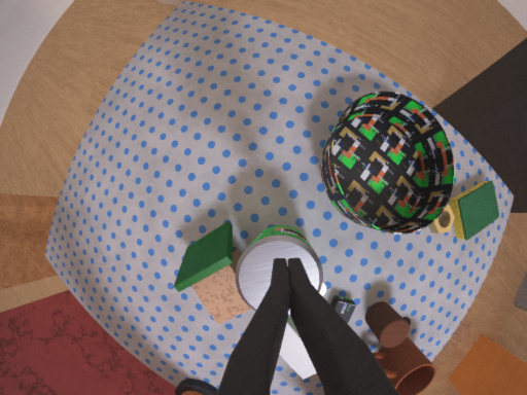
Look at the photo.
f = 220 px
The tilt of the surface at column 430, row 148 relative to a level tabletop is 89 deg.
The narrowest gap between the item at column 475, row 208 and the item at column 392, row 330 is 15 centimetres.
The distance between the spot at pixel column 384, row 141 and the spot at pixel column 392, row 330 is 25 centimetres.
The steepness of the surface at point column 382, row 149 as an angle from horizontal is 0 deg.
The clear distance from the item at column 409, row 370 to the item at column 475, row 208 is 17 centimetres.
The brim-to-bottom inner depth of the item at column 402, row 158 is 7 centimetres.
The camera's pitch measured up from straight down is 6 deg.
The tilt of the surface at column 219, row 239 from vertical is 23 deg.
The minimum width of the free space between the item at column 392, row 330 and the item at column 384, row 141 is 11 centimetres.
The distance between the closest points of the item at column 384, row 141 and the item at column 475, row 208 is 6 centimetres.
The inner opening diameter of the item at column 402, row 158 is 15 centimetres.
